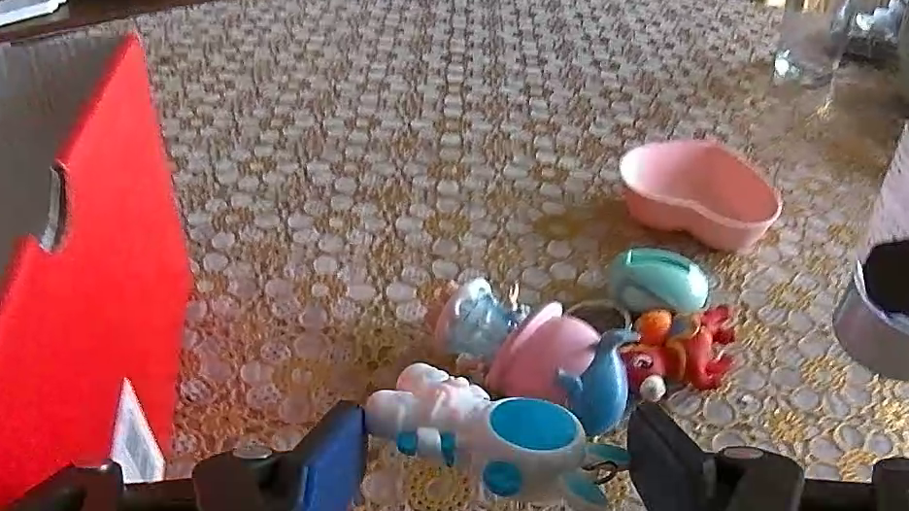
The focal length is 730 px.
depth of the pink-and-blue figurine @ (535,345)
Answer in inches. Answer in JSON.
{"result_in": 8.8}

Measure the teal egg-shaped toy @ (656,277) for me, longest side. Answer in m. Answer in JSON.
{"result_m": 0.040}

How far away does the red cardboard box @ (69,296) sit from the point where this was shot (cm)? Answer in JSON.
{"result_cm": 14.5}

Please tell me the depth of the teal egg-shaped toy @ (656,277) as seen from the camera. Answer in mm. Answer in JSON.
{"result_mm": 264}

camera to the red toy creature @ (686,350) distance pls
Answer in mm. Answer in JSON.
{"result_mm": 248}

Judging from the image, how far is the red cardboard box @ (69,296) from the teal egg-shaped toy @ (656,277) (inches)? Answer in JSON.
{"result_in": 7.8}

